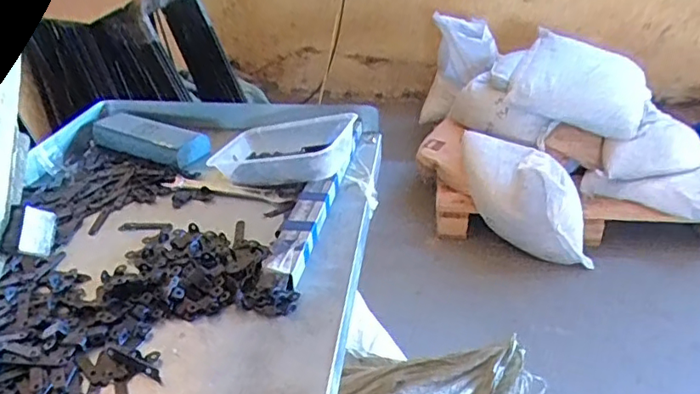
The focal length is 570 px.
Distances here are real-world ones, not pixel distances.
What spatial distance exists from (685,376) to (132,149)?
1.518 meters

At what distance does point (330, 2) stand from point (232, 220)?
2.350m

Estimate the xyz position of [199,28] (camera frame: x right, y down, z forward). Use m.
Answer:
(-0.488, -0.545, 1.848)

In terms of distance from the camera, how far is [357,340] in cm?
142.8

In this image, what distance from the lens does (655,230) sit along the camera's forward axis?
77.73 inches

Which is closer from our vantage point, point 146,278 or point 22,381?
point 22,381

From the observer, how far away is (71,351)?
43.8 cm

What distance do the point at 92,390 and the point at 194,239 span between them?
6.90 inches

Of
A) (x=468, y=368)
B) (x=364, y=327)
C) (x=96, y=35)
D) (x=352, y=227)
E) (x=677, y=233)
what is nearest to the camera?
(x=352, y=227)

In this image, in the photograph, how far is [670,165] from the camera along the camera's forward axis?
6.998 ft

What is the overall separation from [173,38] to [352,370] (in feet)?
4.277

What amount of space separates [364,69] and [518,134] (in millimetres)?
1079

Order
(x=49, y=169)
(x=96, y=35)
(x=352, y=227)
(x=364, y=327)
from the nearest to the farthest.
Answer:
(x=352, y=227) → (x=49, y=169) → (x=364, y=327) → (x=96, y=35)

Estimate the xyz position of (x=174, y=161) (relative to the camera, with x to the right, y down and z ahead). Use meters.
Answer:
(-0.217, -0.044, 0.706)

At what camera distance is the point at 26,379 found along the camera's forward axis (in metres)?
0.419

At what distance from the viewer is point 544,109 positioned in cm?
207.4

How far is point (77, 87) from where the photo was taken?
1.732 meters

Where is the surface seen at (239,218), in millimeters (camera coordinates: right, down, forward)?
(-117, 23, 607)

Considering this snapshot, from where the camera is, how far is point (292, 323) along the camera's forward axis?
464 millimetres

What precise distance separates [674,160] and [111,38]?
1992 mm

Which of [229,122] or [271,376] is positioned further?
[229,122]

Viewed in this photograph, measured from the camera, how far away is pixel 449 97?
2.414 metres

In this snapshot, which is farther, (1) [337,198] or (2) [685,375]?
(2) [685,375]
